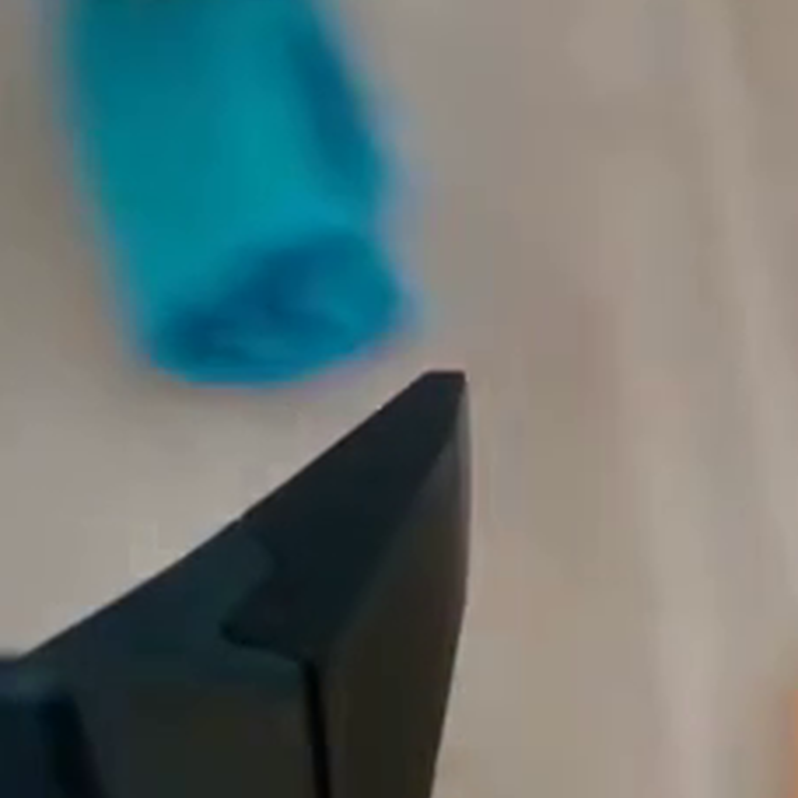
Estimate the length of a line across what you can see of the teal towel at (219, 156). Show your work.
Actual span ≈ 7.3 cm
Opposite edges: (92, 196), (369, 110)
Span in the image = sqrt((369 - 92)^2 + (196 - 110)^2) = 290 px
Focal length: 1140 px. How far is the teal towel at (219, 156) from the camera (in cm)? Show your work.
Distance from the camera = focal length * actual span / span in the image = 1140 * 7.3 / 290 = 28.7 cm
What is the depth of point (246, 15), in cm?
29.8
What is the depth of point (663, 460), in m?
0.29
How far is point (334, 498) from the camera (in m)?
0.08
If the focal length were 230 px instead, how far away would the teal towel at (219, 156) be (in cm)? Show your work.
Distance from the camera = focal length * actual span / span in the image = 230 * 7.3 / 290 = 5.8 cm
